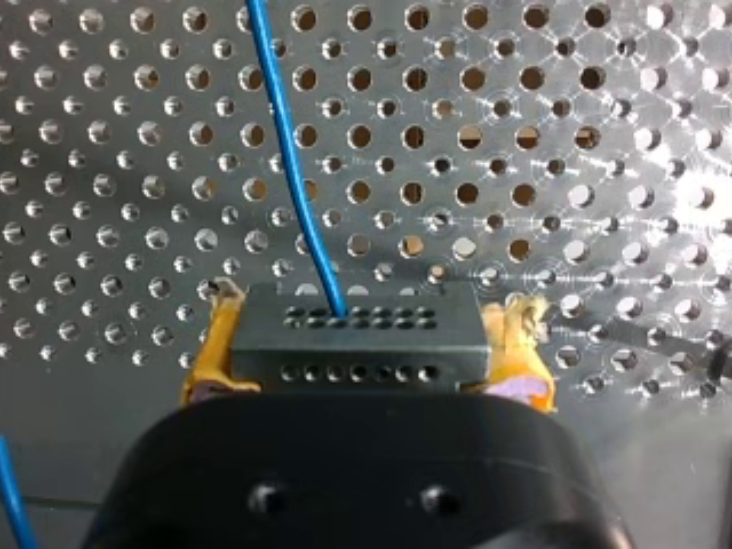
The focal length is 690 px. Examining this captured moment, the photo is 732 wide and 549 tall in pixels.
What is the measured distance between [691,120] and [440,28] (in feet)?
0.309

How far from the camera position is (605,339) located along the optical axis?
26.9cm

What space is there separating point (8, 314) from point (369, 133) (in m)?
0.168

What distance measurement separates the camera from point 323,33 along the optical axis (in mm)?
250

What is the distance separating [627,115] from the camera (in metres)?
0.245

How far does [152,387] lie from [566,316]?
0.557 ft

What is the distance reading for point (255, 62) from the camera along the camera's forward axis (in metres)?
0.255

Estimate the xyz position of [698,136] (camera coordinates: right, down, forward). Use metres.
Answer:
(0.118, -0.049, 0.247)

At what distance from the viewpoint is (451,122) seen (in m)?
0.250

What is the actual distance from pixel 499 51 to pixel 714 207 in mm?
95

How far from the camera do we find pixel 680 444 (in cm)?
27.7

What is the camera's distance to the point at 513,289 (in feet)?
0.856

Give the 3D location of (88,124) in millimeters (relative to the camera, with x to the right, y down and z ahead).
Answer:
(-107, -58, 267)

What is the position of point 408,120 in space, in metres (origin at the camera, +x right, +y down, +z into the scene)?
(0.015, -0.056, 0.252)

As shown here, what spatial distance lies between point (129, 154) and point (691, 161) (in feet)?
0.685

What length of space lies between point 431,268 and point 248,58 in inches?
4.05

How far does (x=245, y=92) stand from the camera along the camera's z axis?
0.844ft

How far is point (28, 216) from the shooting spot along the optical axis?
0.278 meters
